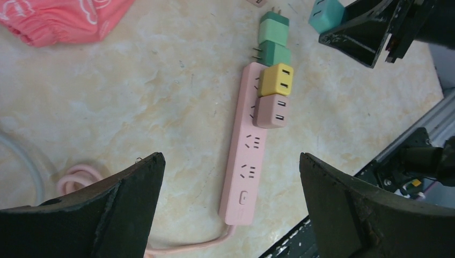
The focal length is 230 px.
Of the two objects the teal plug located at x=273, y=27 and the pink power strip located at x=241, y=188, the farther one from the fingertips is the teal plug.
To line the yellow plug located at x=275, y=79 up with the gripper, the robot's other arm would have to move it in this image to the left.
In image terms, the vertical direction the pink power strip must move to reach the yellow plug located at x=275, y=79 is up.
